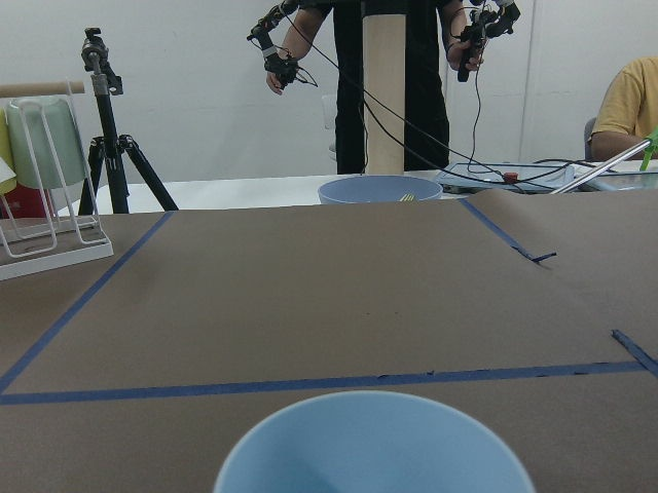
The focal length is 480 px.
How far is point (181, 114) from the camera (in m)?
2.364
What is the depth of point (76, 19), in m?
2.176
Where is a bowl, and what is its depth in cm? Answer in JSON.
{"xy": [360, 189], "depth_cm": 83.5}
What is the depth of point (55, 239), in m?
0.493
